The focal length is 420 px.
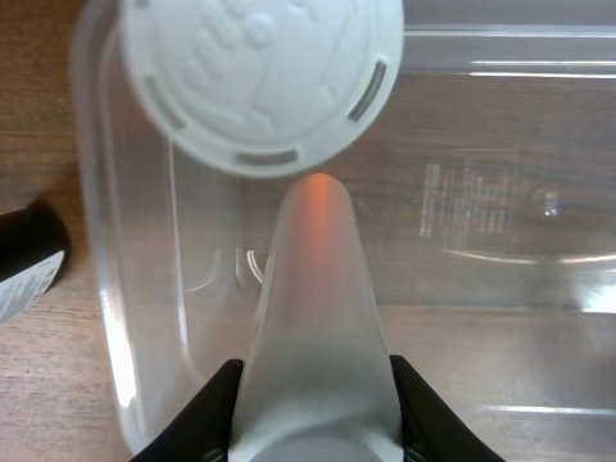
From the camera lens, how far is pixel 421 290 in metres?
0.207

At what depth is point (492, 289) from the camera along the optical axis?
0.205m

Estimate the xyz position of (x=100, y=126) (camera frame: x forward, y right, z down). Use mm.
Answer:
(195, -96, -49)

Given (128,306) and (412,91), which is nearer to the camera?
(412,91)

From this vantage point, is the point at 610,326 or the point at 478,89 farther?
the point at 610,326

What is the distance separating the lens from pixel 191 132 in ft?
0.169

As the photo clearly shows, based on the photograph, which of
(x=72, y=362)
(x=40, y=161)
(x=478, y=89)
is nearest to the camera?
(x=478, y=89)

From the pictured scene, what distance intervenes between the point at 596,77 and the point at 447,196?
8.1 cm

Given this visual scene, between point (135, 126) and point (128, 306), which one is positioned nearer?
point (135, 126)

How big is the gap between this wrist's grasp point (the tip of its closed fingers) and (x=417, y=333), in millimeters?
132

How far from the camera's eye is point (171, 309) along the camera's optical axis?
219 mm

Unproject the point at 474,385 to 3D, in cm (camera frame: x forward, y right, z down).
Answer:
(22.1, 9.0, 8.3)

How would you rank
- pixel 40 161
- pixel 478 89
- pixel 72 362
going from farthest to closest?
pixel 72 362 → pixel 40 161 → pixel 478 89

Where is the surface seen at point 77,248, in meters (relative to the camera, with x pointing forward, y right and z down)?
(0.212, -0.116, 0.009)

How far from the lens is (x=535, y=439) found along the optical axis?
0.228 metres

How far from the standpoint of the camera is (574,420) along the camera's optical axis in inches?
8.81

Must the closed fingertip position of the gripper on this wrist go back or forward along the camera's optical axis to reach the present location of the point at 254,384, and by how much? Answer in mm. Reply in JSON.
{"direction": "back", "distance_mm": 30}

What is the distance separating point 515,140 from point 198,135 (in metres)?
0.174

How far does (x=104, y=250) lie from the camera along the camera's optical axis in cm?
21.2

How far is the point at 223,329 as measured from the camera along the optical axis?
220 millimetres

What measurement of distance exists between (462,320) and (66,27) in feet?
0.757

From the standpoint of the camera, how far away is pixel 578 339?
210 mm

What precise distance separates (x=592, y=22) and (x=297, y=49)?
187mm

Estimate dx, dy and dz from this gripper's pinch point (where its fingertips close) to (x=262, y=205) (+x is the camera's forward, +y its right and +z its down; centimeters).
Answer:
(10.5, -2.3, -4.6)

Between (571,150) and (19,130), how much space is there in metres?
0.256

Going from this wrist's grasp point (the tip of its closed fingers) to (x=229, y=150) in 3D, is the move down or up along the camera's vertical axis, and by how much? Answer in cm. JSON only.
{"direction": "up", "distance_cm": 4.4}
